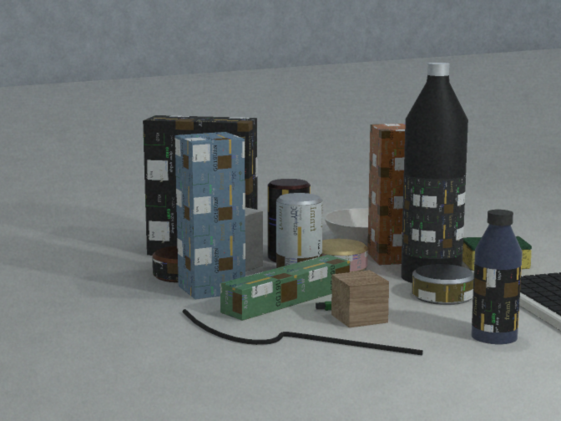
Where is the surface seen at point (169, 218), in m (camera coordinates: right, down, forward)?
(-0.174, 0.012, 1.604)

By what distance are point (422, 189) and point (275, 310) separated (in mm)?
273

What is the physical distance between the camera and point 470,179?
2.227 metres

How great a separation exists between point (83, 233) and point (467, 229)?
662 millimetres

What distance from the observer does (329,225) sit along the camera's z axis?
167.5 centimetres

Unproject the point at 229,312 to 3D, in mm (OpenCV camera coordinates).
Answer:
(-66, 133, 1334)

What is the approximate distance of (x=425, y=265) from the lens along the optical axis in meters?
1.462

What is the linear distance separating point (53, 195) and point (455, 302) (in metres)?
0.980

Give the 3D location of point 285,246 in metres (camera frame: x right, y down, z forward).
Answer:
(0.007, 0.050, 1.461)

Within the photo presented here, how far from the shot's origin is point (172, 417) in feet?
3.387

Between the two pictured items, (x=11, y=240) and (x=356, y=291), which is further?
(x=11, y=240)

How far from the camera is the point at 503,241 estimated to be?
121.5cm

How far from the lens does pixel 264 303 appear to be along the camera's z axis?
4.398 ft

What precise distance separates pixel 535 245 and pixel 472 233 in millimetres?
119

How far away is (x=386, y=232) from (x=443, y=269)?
15.9 centimetres

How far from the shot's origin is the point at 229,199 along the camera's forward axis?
1.394 metres

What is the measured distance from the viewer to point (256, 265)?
5.095ft

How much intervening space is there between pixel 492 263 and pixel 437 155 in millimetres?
252

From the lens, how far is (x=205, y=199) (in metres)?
1.379
